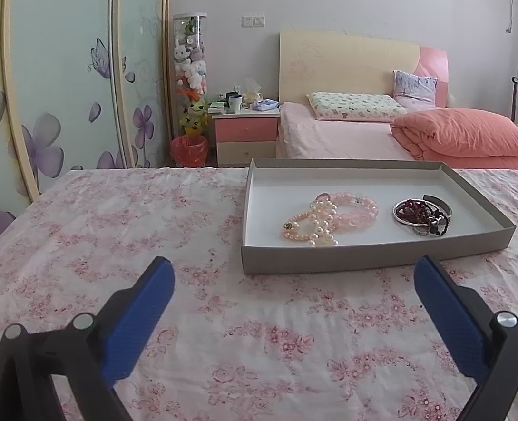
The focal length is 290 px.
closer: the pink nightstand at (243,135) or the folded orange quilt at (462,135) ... The folded orange quilt
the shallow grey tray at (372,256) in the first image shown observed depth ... 25.9 centimeters
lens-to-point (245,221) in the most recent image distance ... 30.8 centimeters
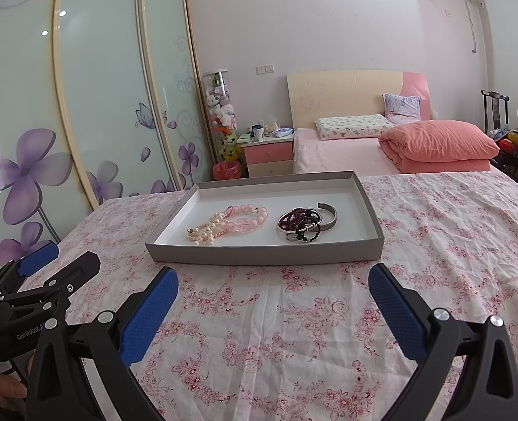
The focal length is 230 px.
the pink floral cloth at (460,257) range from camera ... 20.4 centimeters
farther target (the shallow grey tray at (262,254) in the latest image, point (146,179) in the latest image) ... Point (146,179) in the latest image
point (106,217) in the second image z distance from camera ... 49.9 centimeters
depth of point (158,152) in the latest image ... 146.0 centimeters
